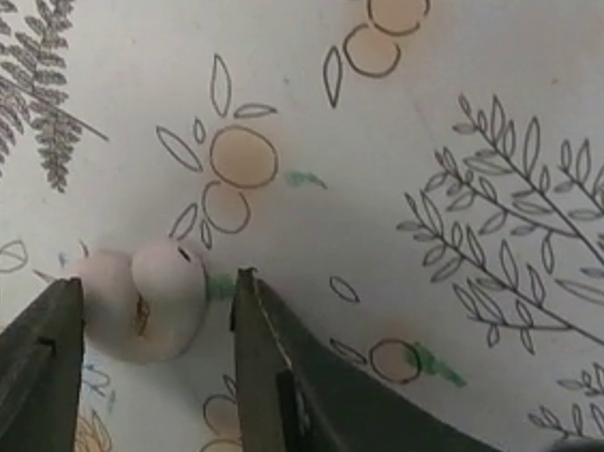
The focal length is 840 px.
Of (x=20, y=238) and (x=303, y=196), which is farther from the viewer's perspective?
(x=20, y=238)

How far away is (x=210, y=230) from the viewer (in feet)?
0.503

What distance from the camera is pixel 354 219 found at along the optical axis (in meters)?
0.143

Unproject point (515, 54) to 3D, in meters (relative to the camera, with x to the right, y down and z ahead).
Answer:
(0.031, -0.025, 0.128)

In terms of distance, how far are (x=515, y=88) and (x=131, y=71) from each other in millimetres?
66

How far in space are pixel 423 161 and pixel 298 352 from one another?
0.139 ft

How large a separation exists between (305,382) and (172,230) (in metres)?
0.065

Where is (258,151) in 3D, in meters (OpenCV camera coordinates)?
(-0.008, -0.013, 0.146)

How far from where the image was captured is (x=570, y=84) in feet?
0.415

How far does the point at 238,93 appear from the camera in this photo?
145 millimetres

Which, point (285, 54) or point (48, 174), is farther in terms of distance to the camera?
point (48, 174)

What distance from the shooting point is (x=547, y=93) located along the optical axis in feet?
0.420

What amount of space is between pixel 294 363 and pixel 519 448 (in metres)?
0.056

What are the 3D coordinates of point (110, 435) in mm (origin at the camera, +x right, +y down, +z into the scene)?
(-40, 44, 174)

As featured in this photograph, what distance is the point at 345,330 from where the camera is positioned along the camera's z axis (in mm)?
149

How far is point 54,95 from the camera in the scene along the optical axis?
158 mm

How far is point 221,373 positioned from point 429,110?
0.063m

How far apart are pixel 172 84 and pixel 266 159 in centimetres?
2.2

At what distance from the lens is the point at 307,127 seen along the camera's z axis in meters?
0.142

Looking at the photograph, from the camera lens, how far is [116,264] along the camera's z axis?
0.532 feet

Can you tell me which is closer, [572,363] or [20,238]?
[572,363]
